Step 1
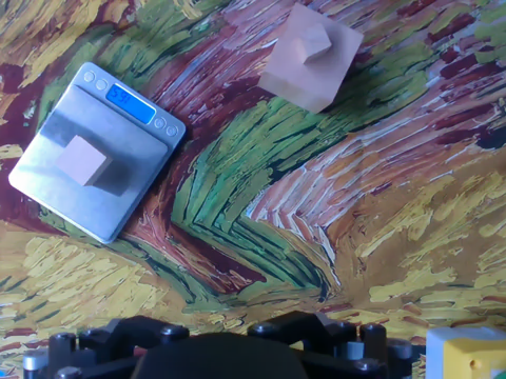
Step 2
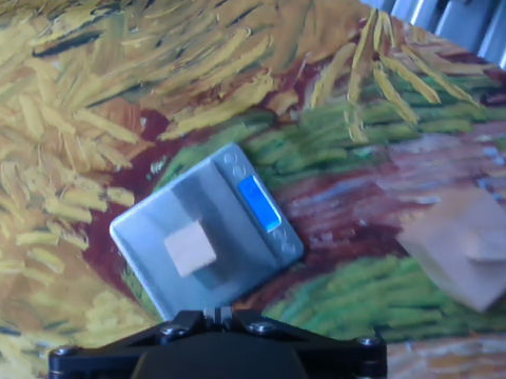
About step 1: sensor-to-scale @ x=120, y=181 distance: 40 cm
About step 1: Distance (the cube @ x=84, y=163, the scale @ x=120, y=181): 4 cm
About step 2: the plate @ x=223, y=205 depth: 38 cm
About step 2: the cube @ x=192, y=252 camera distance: 35 cm
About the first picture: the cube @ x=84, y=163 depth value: 37 cm
